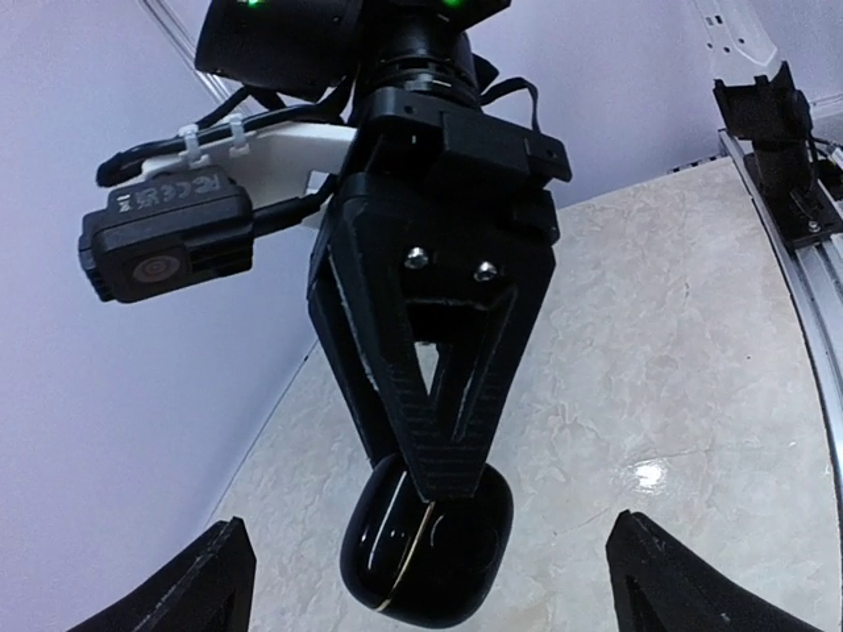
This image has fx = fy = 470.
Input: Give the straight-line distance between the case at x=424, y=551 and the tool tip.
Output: 0.018 m
